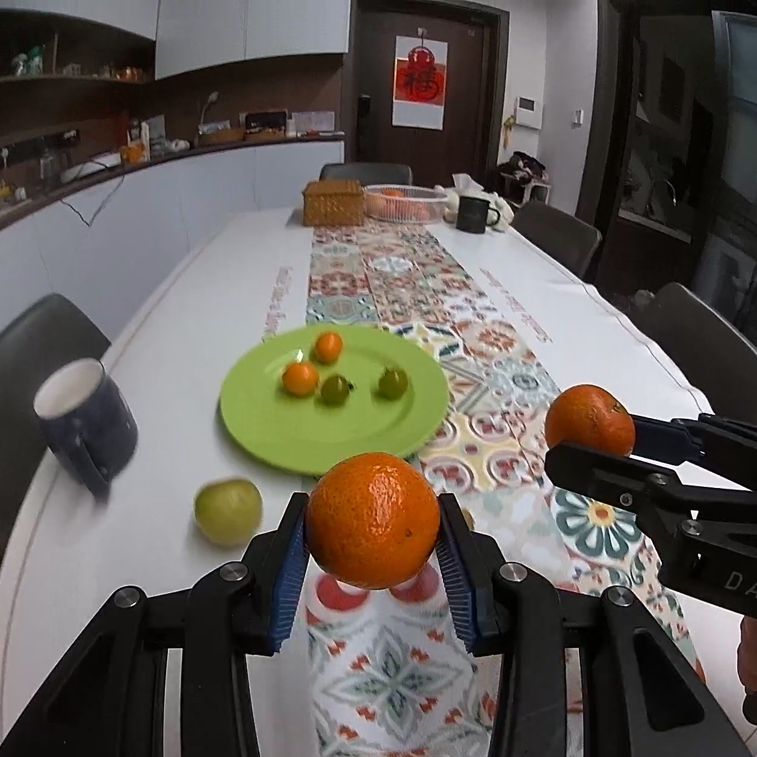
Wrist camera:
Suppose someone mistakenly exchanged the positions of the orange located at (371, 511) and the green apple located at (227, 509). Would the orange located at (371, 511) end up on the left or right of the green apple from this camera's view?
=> left
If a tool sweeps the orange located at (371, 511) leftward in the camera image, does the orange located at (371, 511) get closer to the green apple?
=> yes
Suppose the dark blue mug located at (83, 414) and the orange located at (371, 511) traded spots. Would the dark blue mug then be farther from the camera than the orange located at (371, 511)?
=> no
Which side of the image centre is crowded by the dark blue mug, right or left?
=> left
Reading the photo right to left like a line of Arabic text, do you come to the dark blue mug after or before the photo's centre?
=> after
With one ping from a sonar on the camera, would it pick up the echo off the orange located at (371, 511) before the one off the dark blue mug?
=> yes
